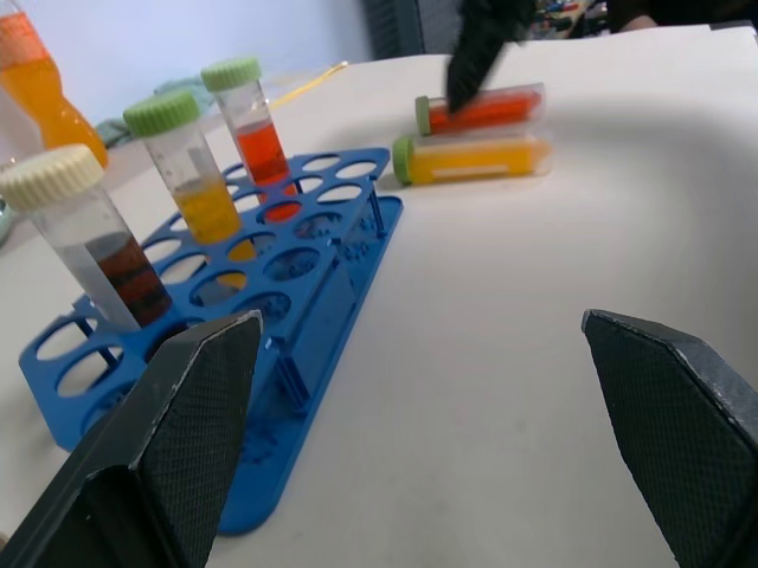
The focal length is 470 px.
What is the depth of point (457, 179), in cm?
35.4
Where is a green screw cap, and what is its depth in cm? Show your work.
Pixel: (167, 111)
Endpoints: (128, 126), (195, 101)
Size in the image = √((195 - 128)² + (126 - 101)²) = 72 px
Actual size ≈ 3.3 cm
Distance = focal length × actual size / size in the image = 470 × 3.3 / 72 = 21.5 cm
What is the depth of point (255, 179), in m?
0.309
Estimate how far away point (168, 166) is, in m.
0.230
